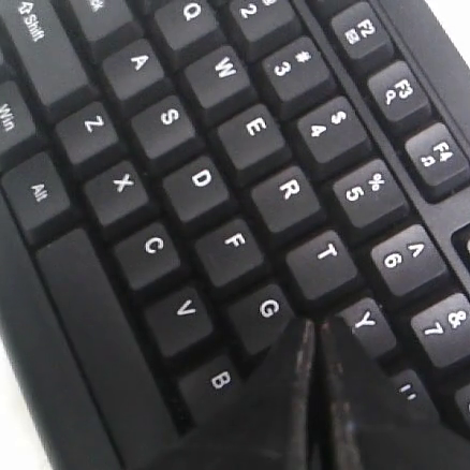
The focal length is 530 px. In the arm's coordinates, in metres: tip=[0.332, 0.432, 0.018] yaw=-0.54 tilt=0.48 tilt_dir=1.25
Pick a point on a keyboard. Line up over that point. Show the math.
Keyboard: pixel (195, 174)
Going straight down, the gripper lands at: (317, 380)
Error right in the picture ≈ -0.032 m
Error up in the picture ≈ 0.052 m
Picture right, in the arm's axes = (cos(yaw), sin(yaw)) = (cos(-0.54), sin(-0.54)) = (0.858, -0.514)
Picture up, in the arm's axes = (-sin(yaw), cos(yaw)) = (0.514, 0.858)
Move = error right * picture right + error up * picture up = -0.032 * (0.858, -0.514) + 0.052 * (0.514, 0.858) = (-0.001, 0.061) m
Goal = tip + move = (0.332, 0.432) + (-0.001, 0.061) = (0.331, 0.493) m
Distance to move = sqrt((-0.001)^2 + 0.061^2) = 0.061 m
Lined up already (within 0.02 m)? 0.061 >= 0.02, so no
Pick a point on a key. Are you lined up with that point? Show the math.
Key: pixel (62, 88)
Going straight down, the gripper lands at: (317, 380)
Error right in the picture ≈ -0.071 m
Error up in the picture ≈ 0.075 m
Picture right, in the arm's axes = (cos(yaw), sin(yaw)) = (cos(-0.54), sin(-0.54)) = (0.858, -0.514)
Picture up, in the arm's axes = (-sin(yaw), cos(yaw)) = (0.514, 0.858)
Move = error right * picture right + error up * picture up = -0.071 * (0.858, -0.514) + 0.075 * (0.514, 0.858) = (-0.022, 0.101) m
Goal = tip + move = (0.332, 0.432) + (-0.022, 0.101) = (0.310, 0.533) m
Distance to move = sqrt((-0.022)^2 + 0.101^2) = 0.103 m
Lined up (within 0.02 m)? 0.103 >= 0.02, so no
